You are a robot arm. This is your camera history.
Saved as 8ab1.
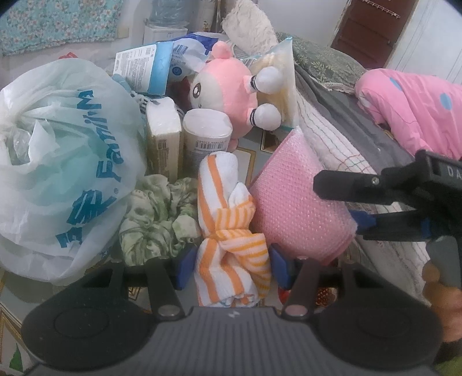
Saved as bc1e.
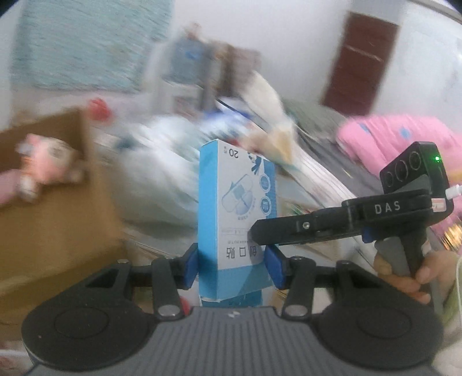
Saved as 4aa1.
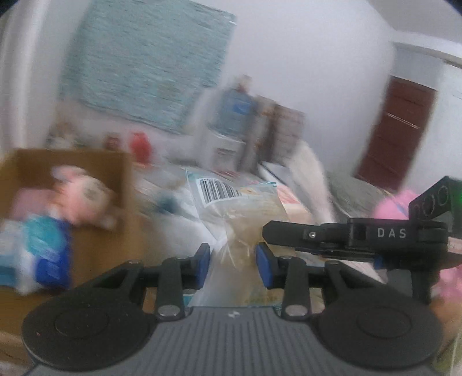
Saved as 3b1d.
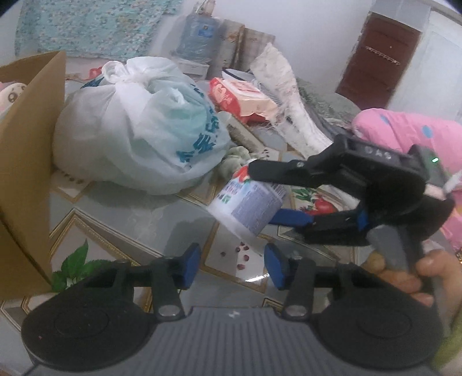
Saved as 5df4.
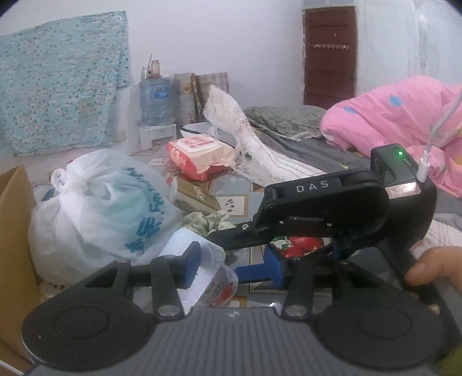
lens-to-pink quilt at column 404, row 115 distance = 20 inches.
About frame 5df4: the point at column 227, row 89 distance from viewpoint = 73 inches.
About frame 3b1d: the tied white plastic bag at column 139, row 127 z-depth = 7 inches.
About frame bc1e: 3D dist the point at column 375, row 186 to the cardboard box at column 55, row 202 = 32 inches.
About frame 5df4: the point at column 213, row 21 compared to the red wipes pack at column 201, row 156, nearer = The red wipes pack at column 201, row 156.
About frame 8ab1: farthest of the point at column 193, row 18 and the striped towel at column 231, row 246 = The point at column 193, row 18.
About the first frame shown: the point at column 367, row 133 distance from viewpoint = 14 inches.
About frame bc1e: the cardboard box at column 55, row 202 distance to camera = 11 inches.
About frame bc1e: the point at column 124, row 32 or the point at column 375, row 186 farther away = The point at column 124, row 32.
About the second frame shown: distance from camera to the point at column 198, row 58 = 58 inches.
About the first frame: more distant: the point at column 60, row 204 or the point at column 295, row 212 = The point at column 295, row 212.
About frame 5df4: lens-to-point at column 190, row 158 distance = 17 inches.
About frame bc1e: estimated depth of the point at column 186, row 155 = 12 inches.
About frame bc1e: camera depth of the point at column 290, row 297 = 3 inches.
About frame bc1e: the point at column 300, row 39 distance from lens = 75 inches.
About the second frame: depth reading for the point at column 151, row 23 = 49 inches.
